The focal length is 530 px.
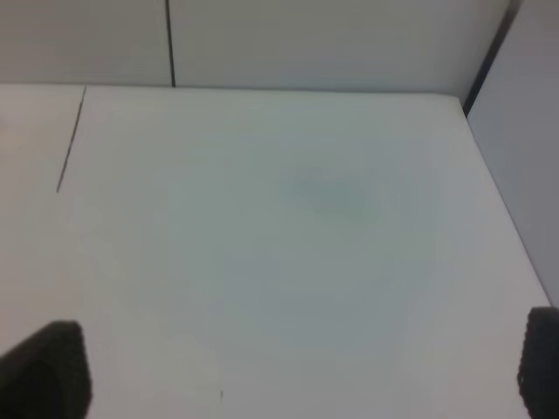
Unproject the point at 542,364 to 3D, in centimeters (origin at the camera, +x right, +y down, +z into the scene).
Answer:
(5.4, 3.2, 11.1)

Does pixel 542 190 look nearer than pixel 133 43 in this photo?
Yes

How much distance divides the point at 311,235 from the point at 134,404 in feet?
0.77

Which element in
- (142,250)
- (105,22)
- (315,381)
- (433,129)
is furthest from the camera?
(433,129)

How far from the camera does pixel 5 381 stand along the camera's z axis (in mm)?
90

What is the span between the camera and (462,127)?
2.327 ft

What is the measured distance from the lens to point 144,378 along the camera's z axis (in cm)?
43.4

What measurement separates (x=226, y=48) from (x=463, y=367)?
45.3cm

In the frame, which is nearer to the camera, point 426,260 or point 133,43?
point 426,260

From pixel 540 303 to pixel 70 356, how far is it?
51.9cm

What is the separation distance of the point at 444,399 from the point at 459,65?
0.46m

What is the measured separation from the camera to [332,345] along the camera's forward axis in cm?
47.3

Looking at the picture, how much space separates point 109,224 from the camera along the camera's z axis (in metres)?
0.54

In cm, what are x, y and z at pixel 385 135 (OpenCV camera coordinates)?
(13.3, -9.5, 68.1)

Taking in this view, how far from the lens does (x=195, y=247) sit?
20.79 inches

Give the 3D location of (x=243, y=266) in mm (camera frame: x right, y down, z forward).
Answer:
(-37, 55, 519)

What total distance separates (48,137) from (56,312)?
233mm

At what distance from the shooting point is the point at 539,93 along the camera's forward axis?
0.56 m

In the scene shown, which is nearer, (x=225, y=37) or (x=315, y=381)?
(x=315, y=381)

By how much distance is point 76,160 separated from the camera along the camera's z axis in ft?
1.94

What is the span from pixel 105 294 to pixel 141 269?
4.0 centimetres

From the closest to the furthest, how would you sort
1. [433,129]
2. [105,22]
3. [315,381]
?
[315,381], [105,22], [433,129]

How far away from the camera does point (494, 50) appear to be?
70.5 centimetres
